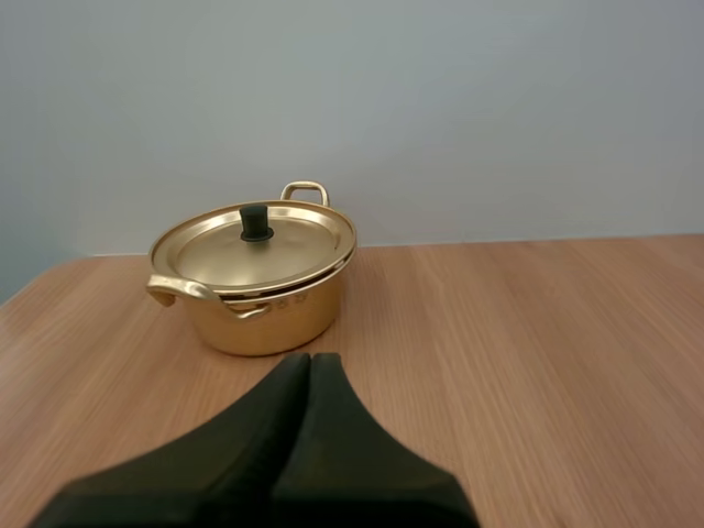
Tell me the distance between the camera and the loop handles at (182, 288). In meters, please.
0.275
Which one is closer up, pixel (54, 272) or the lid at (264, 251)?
lid at (264, 251)
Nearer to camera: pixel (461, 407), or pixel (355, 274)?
pixel (461, 407)
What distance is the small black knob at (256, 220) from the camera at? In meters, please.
0.340
